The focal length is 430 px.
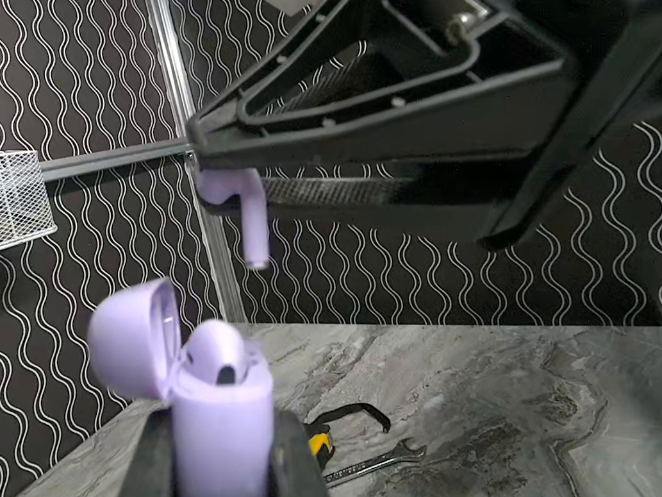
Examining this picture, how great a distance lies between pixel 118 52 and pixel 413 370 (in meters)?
0.762

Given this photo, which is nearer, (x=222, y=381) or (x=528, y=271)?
(x=222, y=381)

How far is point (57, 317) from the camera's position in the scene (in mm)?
633

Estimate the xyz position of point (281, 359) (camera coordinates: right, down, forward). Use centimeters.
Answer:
(-9.4, 17.4, 76.4)

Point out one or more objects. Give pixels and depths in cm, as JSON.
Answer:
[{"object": "lilac earbud", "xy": [244, 204], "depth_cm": 10.9}, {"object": "lilac charging case", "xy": [228, 465], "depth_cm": 7.8}]

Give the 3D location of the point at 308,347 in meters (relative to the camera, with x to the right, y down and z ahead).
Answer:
(-0.049, 0.158, 0.788)

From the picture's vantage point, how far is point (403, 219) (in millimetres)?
123

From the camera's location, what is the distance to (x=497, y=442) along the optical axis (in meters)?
0.518

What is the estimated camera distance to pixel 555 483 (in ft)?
1.526

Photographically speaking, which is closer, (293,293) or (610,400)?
(610,400)

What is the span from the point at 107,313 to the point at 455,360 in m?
0.639

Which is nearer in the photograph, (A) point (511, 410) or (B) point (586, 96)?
(B) point (586, 96)

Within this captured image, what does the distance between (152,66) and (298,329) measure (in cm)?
61.1

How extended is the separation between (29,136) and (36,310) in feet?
0.872

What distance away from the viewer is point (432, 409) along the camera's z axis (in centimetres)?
58.6

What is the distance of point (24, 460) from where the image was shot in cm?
57.3

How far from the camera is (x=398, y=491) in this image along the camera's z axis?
0.473 meters

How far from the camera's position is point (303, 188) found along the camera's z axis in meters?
0.116
